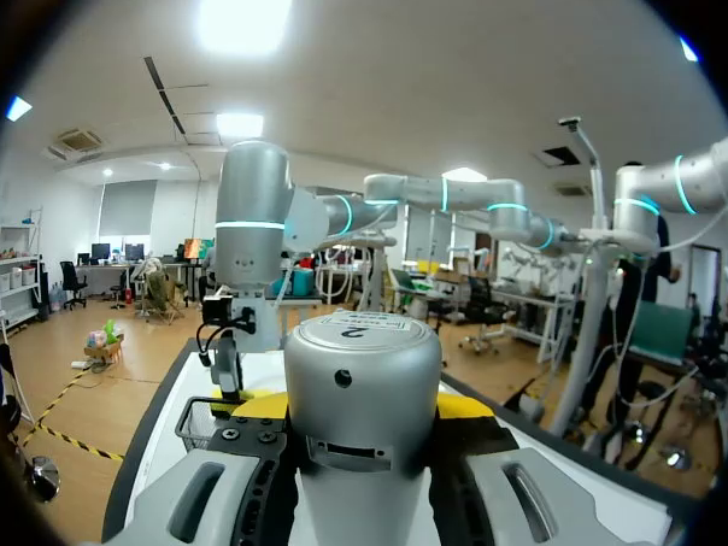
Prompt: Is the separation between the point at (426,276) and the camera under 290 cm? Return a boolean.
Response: False

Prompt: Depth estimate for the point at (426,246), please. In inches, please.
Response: 202.2 in

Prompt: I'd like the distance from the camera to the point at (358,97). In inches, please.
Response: 84.8 in

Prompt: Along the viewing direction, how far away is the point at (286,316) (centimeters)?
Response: 263.0 cm

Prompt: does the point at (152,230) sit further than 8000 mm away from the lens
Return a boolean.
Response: False

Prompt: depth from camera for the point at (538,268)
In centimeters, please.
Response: 300.3 cm

